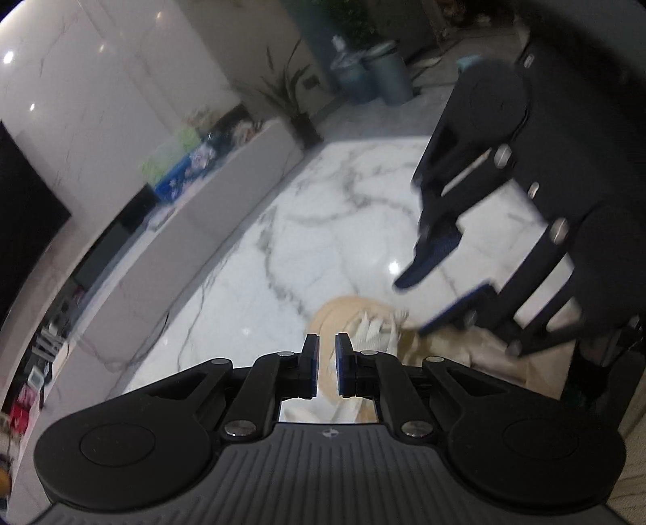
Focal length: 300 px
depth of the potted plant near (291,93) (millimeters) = 1597
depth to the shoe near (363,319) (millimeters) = 240
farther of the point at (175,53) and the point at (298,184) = point at (175,53)
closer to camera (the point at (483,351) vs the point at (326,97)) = point at (483,351)
